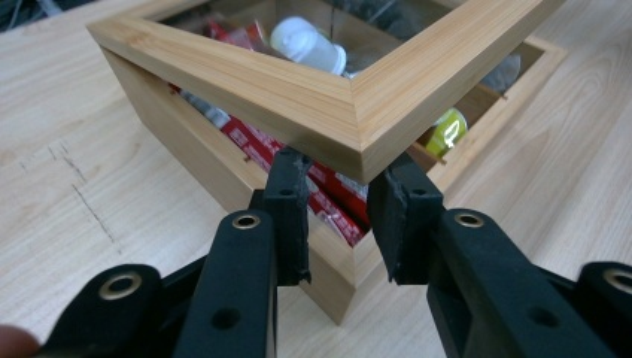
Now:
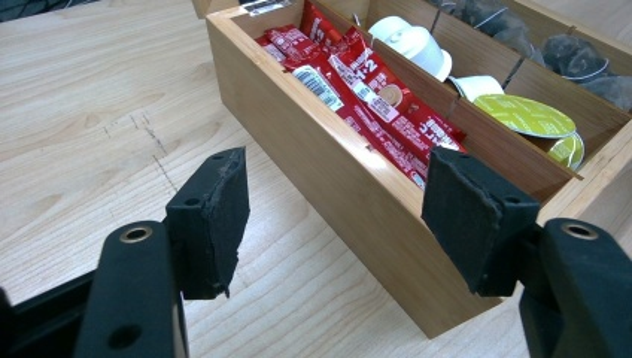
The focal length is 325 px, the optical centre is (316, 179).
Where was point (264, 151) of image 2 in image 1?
[184, 166]
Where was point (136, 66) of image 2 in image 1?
[53, 95]
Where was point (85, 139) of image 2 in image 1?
[1, 177]
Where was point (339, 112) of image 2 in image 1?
[224, 127]
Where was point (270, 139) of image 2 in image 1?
[181, 155]
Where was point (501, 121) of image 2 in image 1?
hidden
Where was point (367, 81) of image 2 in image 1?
hidden
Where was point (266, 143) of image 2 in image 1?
[181, 159]
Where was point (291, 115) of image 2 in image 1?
[182, 134]
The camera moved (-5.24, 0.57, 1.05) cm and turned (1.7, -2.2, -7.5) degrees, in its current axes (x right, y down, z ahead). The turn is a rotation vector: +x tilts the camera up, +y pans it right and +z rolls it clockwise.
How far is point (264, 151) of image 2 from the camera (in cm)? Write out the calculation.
Same point in image 1: (184, 166)
Lens distortion: small
Without the rotation = (184, 166) rotated by (-1.7, 2.2, 7.5) degrees = (201, 160)
Disparity in x = 201 - 264 = -63 px
Pixels from centre = 201 - 316 = -115 px
Depth = (focal length × move right - pixels from centre × move ahead) / disparity = (325 × (-5.24) - (-115) × 1.05) / (-63) = (-1703 - (-120.75)) / (-63) = -1582.25 / (-63) = 25.1 cm
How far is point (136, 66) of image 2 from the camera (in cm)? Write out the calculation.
Same point in image 1: (53, 95)
Lens distortion: small
Without the rotation = (53, 95) rotated by (-1.7, 2.2, 7.5) degrees = (87, 76)
Disparity in x = 87 - 136 = -49 px
Pixels from centre = 87 - 316 = -229 px
Depth = (focal length × move right - pixels from centre × move ahead) / disparity = (325 × (-5.24) - (-229) × 1.05) / (-49) = (-1703 - (-240.45)) / (-49) = -1462.55 / (-49) = 29.8 cm
